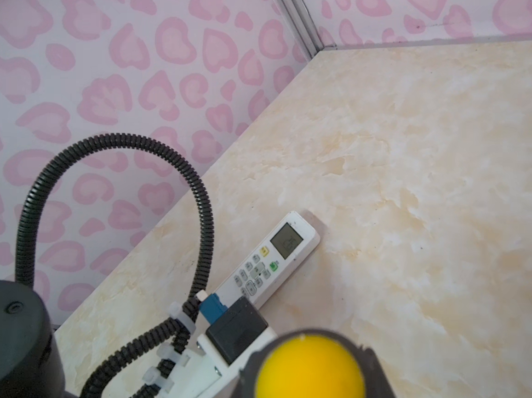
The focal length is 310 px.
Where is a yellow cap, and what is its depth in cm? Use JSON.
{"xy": [309, 381], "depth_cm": 6.2}
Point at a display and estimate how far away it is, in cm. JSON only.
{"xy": [285, 239], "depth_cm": 32.6}
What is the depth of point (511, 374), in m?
0.182
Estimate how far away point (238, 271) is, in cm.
33.4
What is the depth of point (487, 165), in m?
0.274
